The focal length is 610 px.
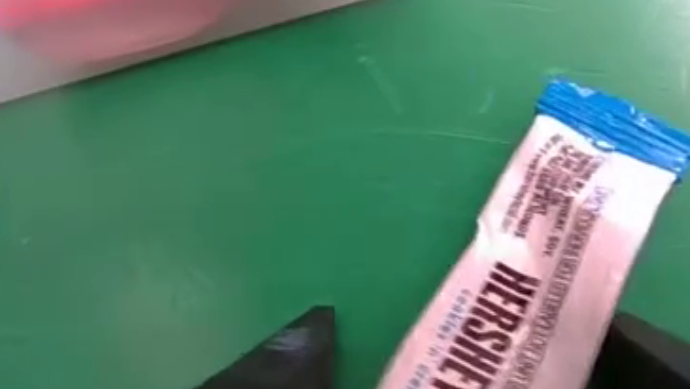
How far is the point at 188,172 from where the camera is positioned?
4.85 inches

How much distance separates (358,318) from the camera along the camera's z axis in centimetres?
10.6

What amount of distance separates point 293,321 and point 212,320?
1.7 cm

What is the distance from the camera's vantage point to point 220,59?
0.453 ft

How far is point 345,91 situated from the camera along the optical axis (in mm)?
132

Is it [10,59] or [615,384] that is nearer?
[615,384]

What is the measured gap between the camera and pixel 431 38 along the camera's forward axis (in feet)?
0.456

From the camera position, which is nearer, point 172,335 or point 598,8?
point 172,335

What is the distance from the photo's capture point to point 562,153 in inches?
4.41

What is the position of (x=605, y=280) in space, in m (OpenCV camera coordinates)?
(0.044, 0.014, 0.098)

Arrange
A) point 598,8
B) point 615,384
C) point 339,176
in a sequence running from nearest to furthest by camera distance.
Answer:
point 615,384 → point 339,176 → point 598,8

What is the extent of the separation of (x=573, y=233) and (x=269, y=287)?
0.178ft

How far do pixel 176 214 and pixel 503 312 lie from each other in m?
0.062

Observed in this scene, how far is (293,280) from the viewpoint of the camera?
11.0 centimetres

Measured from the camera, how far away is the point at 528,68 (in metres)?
0.134

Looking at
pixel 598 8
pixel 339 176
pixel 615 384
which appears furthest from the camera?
pixel 598 8

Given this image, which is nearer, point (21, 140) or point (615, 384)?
point (615, 384)

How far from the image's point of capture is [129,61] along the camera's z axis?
138 mm

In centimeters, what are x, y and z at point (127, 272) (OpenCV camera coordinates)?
(-3.8, 1.4, 11.3)

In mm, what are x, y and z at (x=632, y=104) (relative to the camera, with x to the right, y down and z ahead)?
(62, -20, 128)

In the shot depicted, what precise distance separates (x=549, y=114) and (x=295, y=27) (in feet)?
0.196

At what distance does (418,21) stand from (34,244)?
90mm
